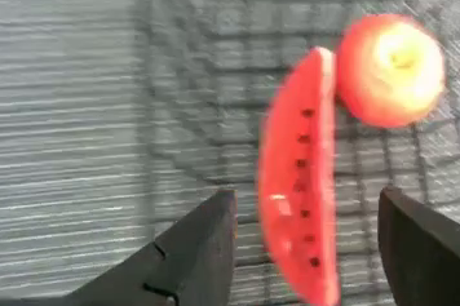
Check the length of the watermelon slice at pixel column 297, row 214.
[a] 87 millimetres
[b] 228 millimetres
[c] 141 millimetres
c
